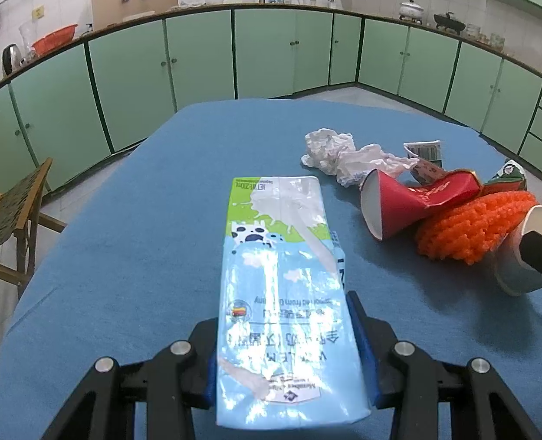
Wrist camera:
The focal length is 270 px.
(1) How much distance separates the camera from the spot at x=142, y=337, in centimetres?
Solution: 14.5 cm or so.
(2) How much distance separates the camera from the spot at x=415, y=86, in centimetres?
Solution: 186.2 cm or so.
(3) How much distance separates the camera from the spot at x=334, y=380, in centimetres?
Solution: 7.1 cm or so.
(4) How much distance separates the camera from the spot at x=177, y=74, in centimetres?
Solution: 131.4 cm or so.
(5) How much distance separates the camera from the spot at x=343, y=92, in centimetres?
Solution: 215.2 cm or so.
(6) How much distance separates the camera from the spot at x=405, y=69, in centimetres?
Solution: 184.9 cm or so.
